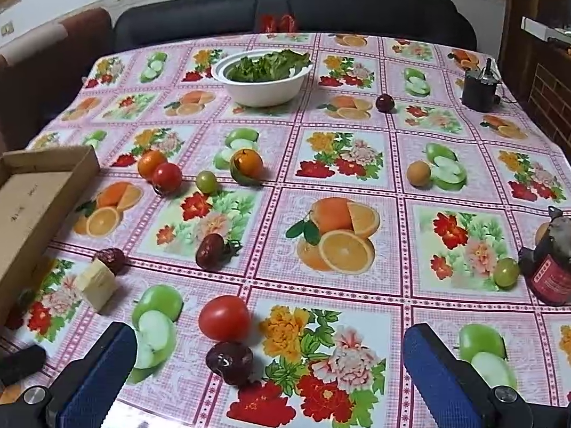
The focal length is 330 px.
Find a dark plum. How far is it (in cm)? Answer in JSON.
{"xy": [229, 362], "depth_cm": 18.5}
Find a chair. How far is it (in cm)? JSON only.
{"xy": [34, 78], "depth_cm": 113.0}
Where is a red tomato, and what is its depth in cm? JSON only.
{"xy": [224, 318], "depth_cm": 20.3}
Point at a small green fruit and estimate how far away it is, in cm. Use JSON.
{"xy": [206, 182], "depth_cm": 32.6}
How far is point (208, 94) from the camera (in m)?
0.509
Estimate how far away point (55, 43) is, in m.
1.181
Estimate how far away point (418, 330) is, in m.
0.099
